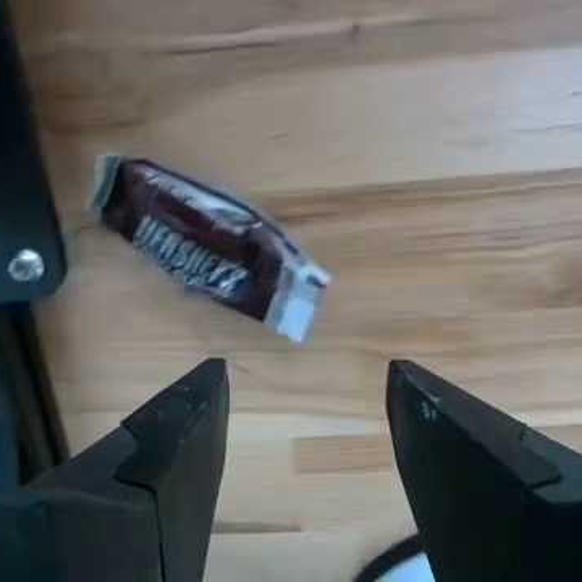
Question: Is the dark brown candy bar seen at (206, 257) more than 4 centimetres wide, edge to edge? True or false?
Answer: false

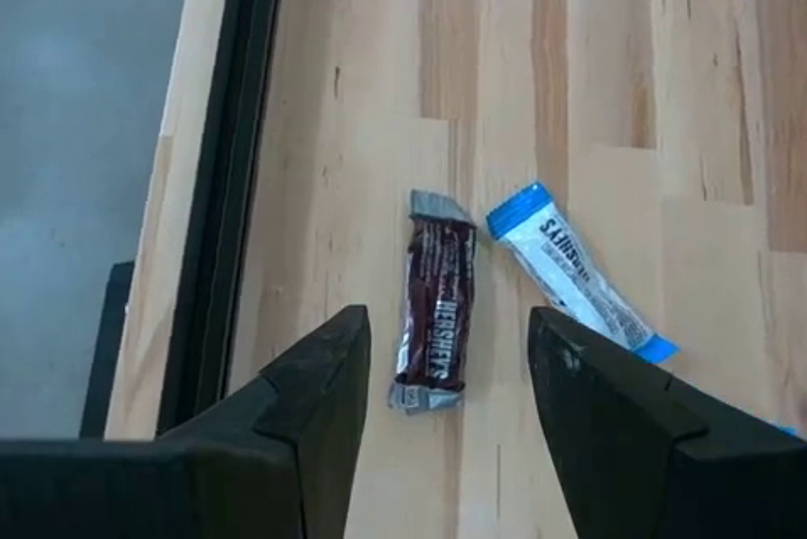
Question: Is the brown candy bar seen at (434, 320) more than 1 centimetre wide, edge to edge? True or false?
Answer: true

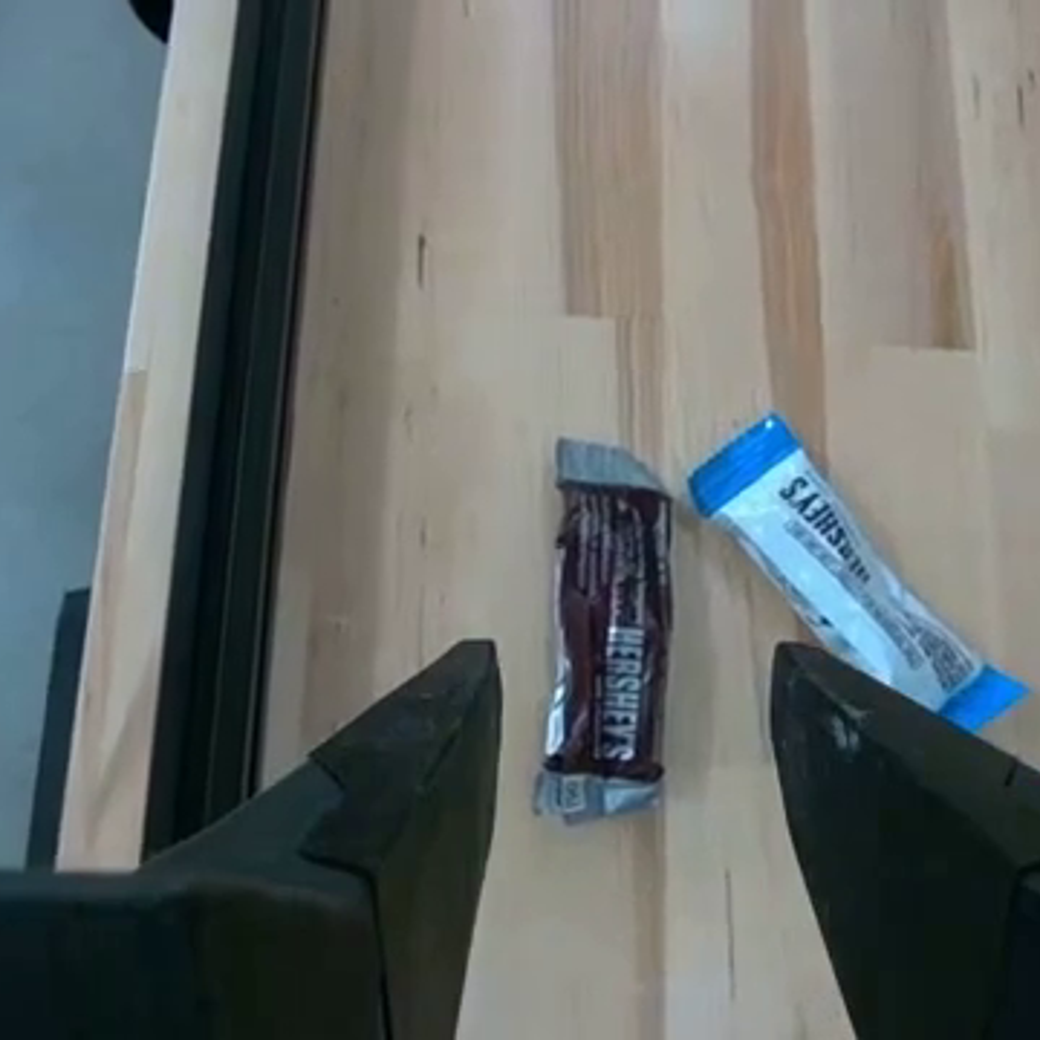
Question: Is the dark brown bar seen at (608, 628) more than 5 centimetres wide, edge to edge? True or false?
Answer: false

